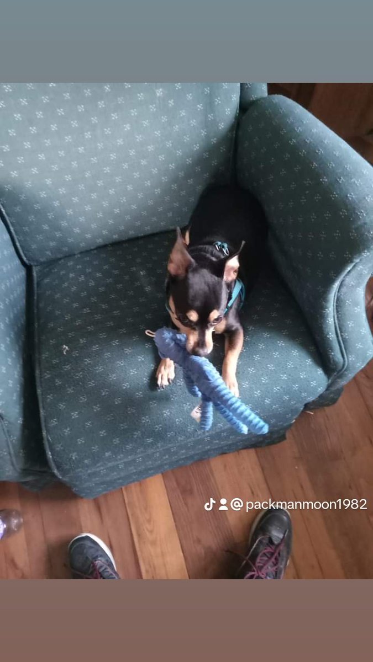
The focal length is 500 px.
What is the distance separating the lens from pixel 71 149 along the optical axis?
1.41m

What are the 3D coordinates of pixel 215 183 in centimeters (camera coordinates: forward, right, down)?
(164, 9, -49)

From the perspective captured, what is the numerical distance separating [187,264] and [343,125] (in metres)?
1.48

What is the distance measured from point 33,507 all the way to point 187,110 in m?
1.34

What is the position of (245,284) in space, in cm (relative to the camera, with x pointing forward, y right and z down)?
(147, 18, -14)

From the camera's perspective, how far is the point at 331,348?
4.48 ft

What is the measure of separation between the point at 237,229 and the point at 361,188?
0.41m

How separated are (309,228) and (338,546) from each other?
1.00 metres

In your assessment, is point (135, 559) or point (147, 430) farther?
point (135, 559)

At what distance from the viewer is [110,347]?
135 centimetres

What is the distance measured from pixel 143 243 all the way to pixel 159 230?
70 mm

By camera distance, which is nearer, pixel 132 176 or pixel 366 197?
pixel 366 197

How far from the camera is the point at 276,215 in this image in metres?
1.44

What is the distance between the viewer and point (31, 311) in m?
1.53

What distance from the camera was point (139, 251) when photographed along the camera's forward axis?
1.61 meters

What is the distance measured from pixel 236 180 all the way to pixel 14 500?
129 centimetres

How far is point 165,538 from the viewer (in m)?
1.58

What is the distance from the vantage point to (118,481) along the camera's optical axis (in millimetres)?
1550

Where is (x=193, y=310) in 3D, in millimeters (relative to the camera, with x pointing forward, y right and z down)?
(1271, 17, -53)

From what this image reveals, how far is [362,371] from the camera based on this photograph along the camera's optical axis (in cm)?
189
